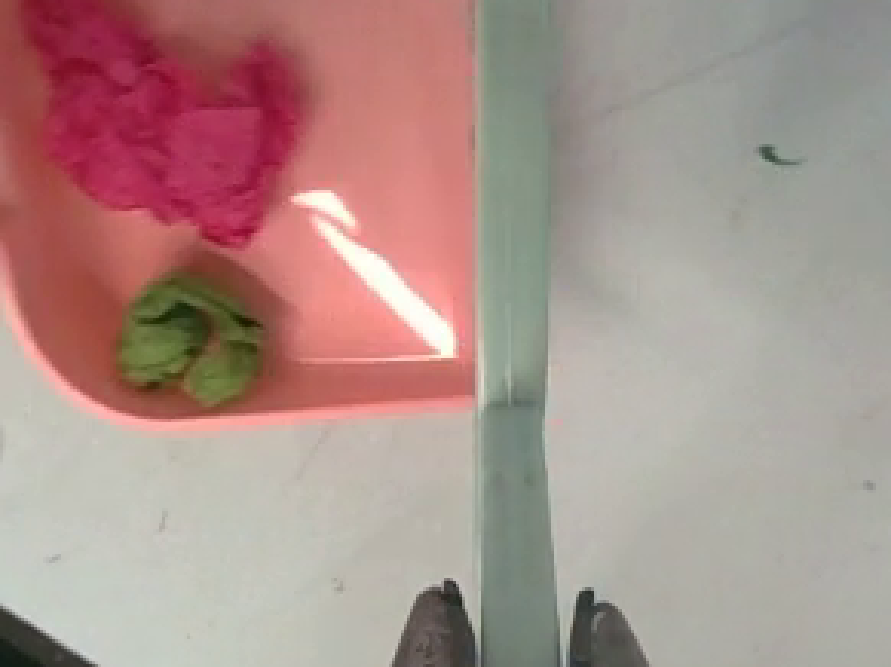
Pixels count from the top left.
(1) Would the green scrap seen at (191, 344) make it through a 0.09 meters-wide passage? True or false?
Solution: true
